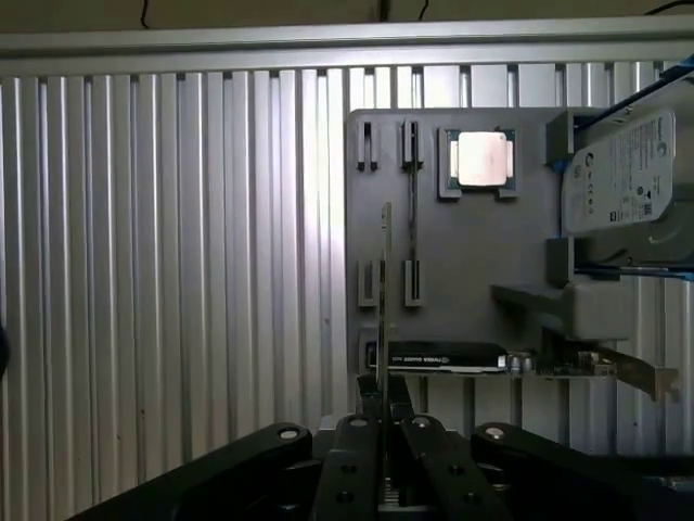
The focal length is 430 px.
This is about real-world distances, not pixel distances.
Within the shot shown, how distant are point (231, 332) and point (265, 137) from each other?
16.7cm

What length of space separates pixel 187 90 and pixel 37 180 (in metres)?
0.152

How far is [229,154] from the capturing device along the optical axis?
363 millimetres

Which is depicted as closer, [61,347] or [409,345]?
[409,345]

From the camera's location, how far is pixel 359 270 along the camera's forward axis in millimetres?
338

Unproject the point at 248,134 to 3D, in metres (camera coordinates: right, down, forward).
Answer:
(-0.083, -0.112, 0.362)

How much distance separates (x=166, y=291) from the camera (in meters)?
0.361

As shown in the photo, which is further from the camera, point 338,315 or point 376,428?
point 338,315

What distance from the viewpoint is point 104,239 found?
0.362m

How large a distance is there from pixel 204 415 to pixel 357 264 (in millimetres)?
182

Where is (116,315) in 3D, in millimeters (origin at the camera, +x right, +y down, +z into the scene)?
(-196, 43, 362)

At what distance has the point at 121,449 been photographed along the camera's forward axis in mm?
361

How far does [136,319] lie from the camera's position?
362 millimetres

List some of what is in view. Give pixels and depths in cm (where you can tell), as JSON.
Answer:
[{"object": "grey fixture tray", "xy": [455, 250], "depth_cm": 34.5}, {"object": "hard drive", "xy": [618, 175], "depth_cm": 26.6}, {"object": "silver processor chip", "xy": [483, 162], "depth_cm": 33.1}, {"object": "ram", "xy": [385, 294]}]

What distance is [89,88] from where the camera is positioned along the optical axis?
36.7 centimetres

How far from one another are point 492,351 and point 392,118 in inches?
7.77

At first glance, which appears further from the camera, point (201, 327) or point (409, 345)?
point (201, 327)

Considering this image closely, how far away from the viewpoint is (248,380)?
1.179 feet
